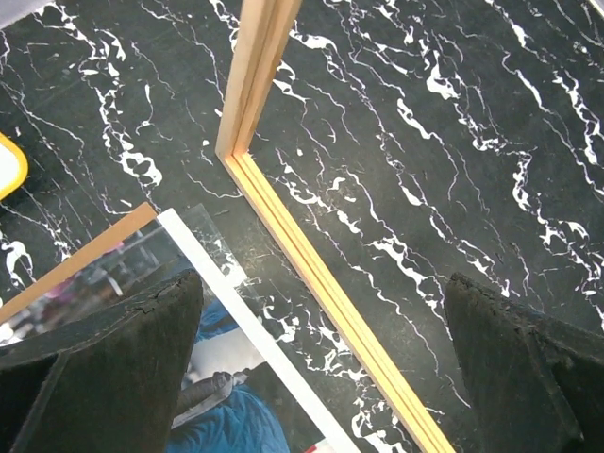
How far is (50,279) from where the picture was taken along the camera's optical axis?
14.25 inches

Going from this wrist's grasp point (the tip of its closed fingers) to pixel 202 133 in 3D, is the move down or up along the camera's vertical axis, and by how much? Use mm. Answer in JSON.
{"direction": "up", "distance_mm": 108}

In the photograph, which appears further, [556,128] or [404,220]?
[556,128]

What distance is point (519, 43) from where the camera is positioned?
454 millimetres

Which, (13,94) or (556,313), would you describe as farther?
(556,313)

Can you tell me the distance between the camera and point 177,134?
1.299ft

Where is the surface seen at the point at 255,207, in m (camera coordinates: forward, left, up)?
(0.391, 0.043, 0.018)

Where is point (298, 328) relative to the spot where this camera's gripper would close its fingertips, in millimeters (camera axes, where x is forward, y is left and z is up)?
(233, 10, -77)

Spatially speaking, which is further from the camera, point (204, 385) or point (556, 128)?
point (556, 128)

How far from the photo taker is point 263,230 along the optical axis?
39.2 centimetres

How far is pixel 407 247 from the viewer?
0.404 meters

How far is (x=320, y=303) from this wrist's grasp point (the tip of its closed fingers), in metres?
0.242

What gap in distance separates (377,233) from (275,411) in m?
0.191

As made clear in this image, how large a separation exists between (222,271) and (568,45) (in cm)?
47.2

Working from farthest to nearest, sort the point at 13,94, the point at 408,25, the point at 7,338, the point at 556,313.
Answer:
the point at 408,25
the point at 556,313
the point at 13,94
the point at 7,338

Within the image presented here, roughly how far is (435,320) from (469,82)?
0.261 metres

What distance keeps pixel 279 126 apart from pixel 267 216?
0.092 m

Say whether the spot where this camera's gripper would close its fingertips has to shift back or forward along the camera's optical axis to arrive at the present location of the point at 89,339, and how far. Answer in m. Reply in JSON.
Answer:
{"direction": "back", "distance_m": 0.062}

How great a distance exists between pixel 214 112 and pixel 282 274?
6.67 inches

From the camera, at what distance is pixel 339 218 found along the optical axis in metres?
0.401

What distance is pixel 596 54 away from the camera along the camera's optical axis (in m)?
0.464

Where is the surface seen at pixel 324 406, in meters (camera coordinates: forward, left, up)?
(0.370, -0.021, -0.164)

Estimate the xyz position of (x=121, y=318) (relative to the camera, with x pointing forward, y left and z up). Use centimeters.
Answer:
(9.9, 4.3, -2.2)

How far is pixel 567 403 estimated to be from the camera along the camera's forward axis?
0.232 ft

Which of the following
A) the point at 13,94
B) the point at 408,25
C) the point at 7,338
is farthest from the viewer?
the point at 408,25

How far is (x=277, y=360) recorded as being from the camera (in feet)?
1.219

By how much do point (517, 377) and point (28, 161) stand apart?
42.1 centimetres
